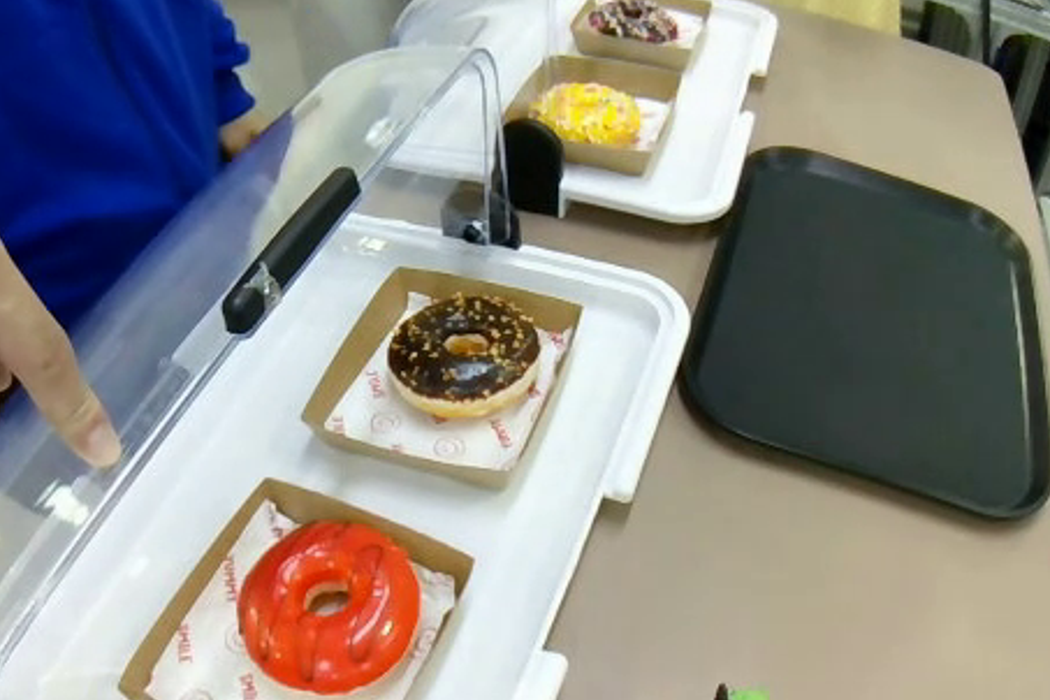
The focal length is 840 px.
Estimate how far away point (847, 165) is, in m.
0.639
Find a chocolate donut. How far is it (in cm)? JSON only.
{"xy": [460, 355], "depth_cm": 50.5}
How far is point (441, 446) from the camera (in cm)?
49.8
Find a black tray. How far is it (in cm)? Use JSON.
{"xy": [868, 332], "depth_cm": 53.1}
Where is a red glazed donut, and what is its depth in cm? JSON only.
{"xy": [327, 654], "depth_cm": 38.6}
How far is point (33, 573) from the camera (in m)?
0.267
